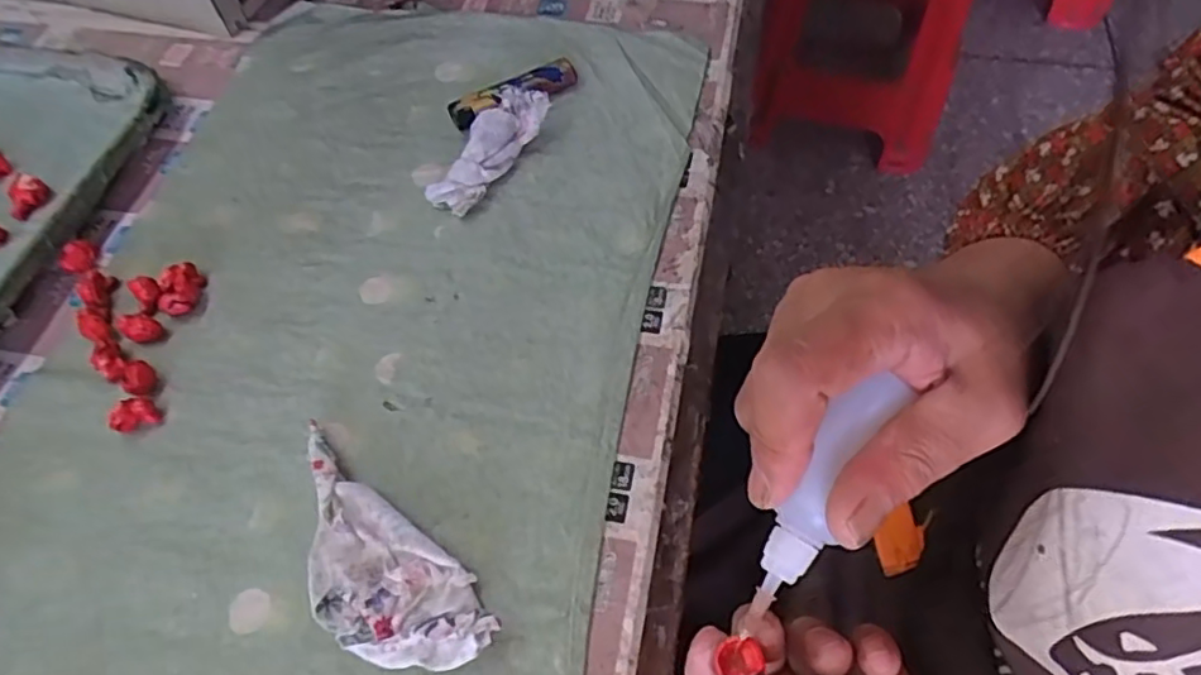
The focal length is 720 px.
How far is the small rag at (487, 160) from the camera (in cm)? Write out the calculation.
Edge pixels: (535, 90), (440, 208)
Physical size ≈ 8.3 cm
Apparent size = √((535 - 440)² + (208 - 90)²) = 151 px
Distance = focal length · physical size / apparent size = 720 · 8.3 / 151 = 39.6 cm
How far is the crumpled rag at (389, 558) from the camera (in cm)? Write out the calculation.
Edge pixels: (307, 446), (499, 630)
Physical size ≈ 10.8 cm
Apparent size = √((499 - 307)² + (630 - 446)²) = 266 px
Distance = focal length · physical size / apparent size = 720 · 10.8 / 266 = 29.2 cm
